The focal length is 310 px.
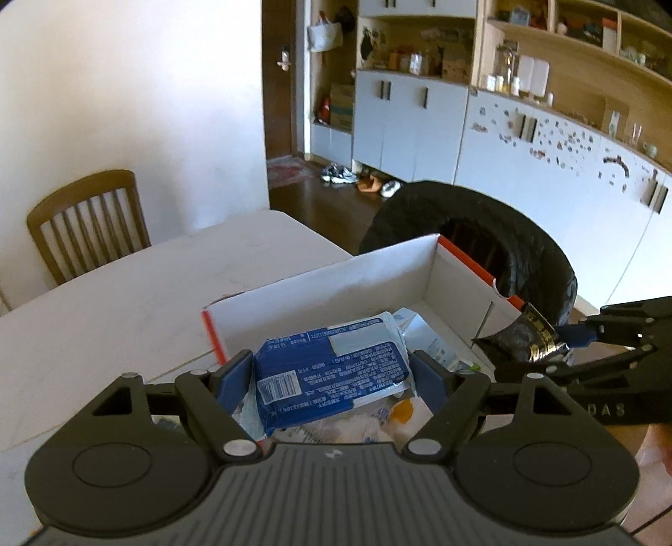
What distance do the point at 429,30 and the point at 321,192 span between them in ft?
5.281

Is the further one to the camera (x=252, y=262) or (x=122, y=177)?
(x=122, y=177)

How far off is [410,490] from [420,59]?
2.364 metres

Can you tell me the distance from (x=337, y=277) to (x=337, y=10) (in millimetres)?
3106

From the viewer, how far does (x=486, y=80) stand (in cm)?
145.5

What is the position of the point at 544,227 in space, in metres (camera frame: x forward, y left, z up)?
(1.500, -1.215, 0.305)

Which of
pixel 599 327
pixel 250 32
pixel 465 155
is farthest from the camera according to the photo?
pixel 465 155

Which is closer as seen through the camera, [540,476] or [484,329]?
[540,476]

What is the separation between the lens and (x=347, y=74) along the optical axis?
234.1 cm

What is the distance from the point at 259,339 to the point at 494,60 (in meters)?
2.122

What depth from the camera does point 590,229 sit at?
125.9 cm

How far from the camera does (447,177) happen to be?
1924mm

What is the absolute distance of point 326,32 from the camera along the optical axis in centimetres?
218.8

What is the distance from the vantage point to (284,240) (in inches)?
21.42

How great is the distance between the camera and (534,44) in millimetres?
1215

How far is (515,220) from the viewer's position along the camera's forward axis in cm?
57.1

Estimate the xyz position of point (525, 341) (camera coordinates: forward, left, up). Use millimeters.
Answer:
(180, -129, -41)

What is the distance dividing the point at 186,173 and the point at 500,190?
5.493 ft

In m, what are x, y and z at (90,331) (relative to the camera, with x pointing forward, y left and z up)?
(0.361, 0.360, -0.075)

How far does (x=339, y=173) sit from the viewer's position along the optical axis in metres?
2.596

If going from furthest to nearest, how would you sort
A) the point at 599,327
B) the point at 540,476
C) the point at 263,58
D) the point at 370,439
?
the point at 263,58 > the point at 370,439 > the point at 599,327 > the point at 540,476

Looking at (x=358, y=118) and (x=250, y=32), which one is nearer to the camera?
(x=250, y=32)

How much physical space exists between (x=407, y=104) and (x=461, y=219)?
5.564 feet
